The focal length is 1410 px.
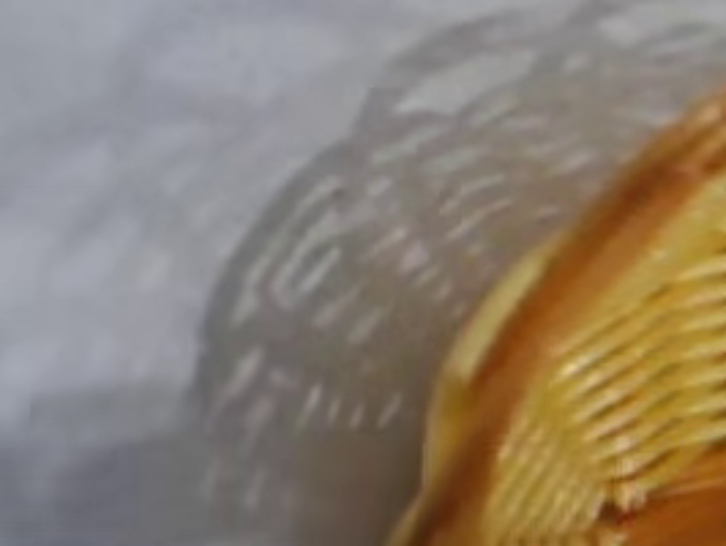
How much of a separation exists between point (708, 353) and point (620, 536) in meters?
0.025

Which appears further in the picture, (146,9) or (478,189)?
(478,189)

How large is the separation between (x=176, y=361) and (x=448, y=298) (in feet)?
0.114

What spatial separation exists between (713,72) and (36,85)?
0.294 ft

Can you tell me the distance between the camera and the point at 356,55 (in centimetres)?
16.3

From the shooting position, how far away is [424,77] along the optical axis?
0.167 m

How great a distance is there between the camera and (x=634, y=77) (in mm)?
181

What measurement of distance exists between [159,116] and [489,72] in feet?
0.137

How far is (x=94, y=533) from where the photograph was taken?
0.503 ft

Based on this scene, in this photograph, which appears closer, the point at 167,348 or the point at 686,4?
the point at 167,348

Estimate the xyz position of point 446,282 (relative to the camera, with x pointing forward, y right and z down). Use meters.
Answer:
(0.171, 0.010, 0.001)

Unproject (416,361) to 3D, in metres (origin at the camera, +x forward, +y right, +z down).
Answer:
(0.170, 0.006, 0.011)

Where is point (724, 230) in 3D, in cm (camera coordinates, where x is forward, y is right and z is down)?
(16.4, 4.3, -0.5)

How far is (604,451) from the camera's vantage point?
0.537ft

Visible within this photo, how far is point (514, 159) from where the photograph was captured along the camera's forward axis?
0.570 feet

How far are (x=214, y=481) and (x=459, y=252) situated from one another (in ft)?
0.132

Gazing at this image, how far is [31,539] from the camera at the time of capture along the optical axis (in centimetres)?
15.0

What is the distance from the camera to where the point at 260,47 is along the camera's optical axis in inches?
6.20

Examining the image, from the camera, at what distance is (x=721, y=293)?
6.60 inches
